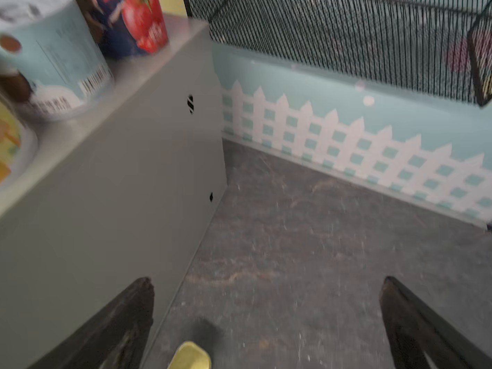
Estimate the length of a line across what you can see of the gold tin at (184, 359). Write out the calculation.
Actual size ≈ 5.5 cm
Edge pixels: (171, 359), (210, 359)
Size in the image = 210 - 171 = 39 px
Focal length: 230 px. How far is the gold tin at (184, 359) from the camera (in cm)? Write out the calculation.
Distance from the camera = focal length * actual size / size in the image = 230 * 5.5 / 39 = 32.4 cm
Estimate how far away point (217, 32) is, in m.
0.30
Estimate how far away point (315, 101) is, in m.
0.53
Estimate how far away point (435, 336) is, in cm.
6.6
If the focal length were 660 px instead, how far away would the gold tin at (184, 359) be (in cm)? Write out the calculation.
Distance from the camera = focal length * actual size / size in the image = 660 * 5.5 / 39 = 93.1 cm
